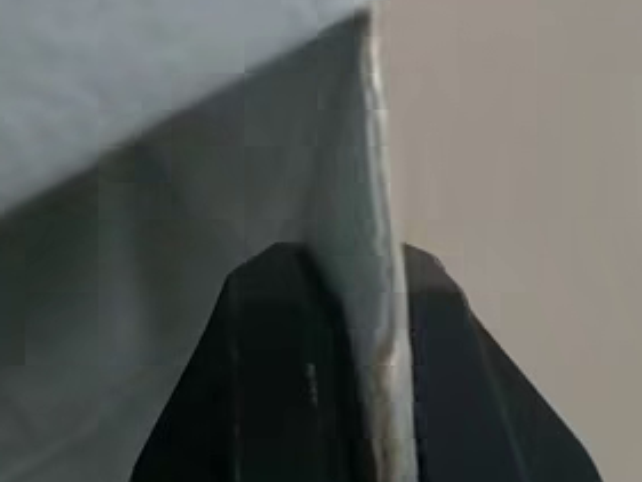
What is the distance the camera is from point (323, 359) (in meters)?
0.07

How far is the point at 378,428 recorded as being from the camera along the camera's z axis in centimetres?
6.6

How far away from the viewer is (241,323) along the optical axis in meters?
0.07

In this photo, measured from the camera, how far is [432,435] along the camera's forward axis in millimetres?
64
